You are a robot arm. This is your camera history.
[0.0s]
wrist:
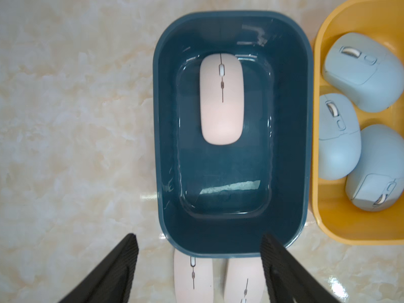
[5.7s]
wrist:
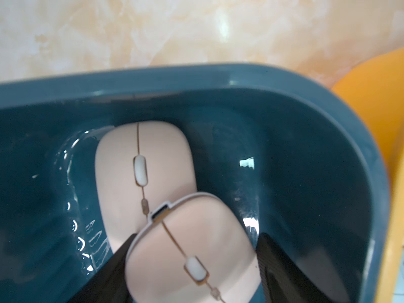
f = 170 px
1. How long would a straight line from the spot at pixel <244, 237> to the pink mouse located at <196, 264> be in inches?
1.1 inches
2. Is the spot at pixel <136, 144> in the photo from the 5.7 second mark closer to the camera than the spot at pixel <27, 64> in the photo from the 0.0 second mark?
Yes
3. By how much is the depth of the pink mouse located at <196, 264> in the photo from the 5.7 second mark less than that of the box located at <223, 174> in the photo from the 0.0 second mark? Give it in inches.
6.6 inches
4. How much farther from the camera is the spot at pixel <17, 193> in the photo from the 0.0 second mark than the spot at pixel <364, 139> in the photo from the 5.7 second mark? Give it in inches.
8.1 inches
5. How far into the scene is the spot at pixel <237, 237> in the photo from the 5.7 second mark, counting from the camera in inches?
3.3 inches
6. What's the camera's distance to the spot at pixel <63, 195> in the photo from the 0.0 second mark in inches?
9.9 inches
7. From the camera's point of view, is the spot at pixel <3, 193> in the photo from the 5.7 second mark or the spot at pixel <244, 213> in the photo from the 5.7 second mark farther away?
The spot at pixel <244, 213> in the photo from the 5.7 second mark
